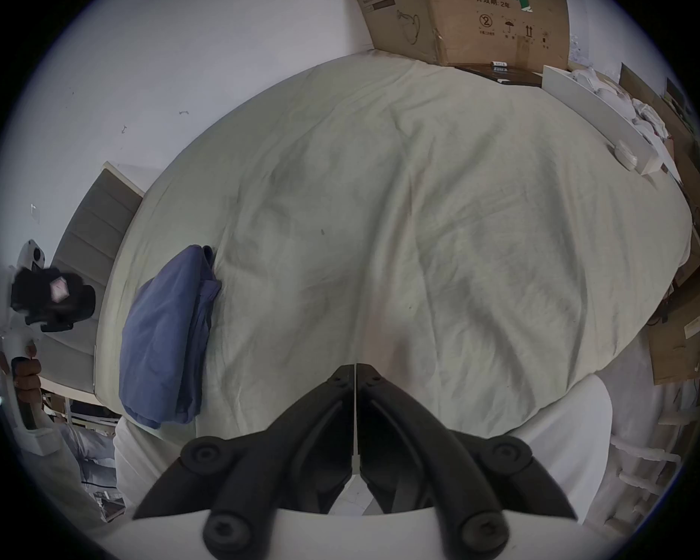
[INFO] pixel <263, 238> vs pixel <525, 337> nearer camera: Pixel <525, 337>
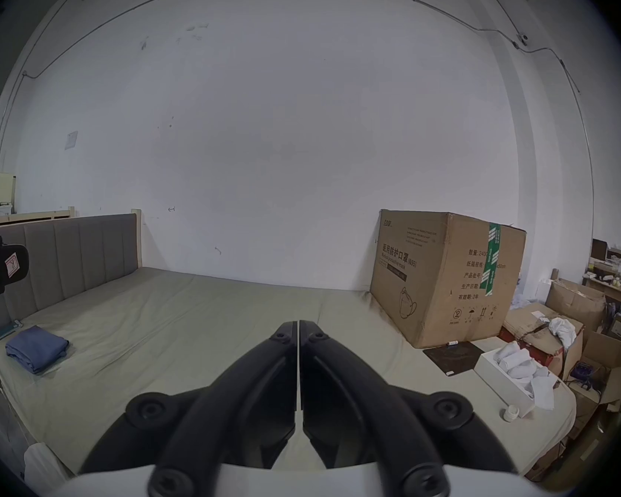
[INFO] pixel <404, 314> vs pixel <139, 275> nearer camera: Pixel <404, 314>
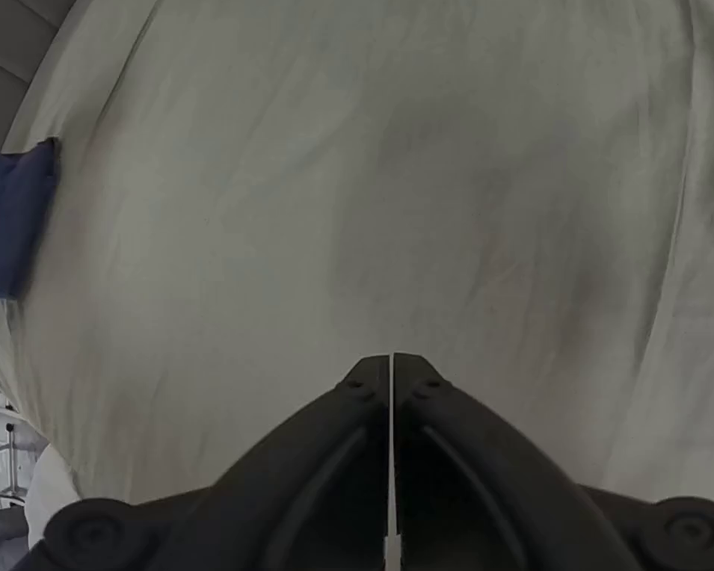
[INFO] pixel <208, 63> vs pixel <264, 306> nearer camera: Pixel <264, 306>
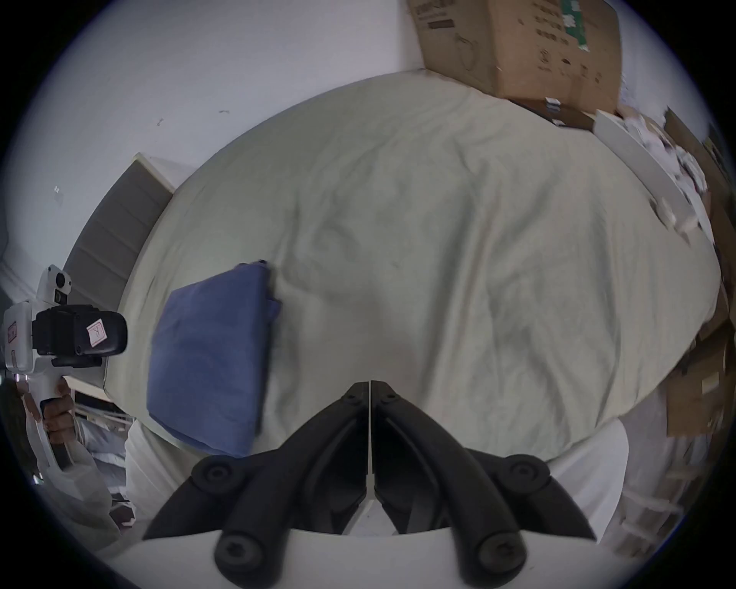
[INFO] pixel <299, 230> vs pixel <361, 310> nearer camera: Pixel <361, 310>
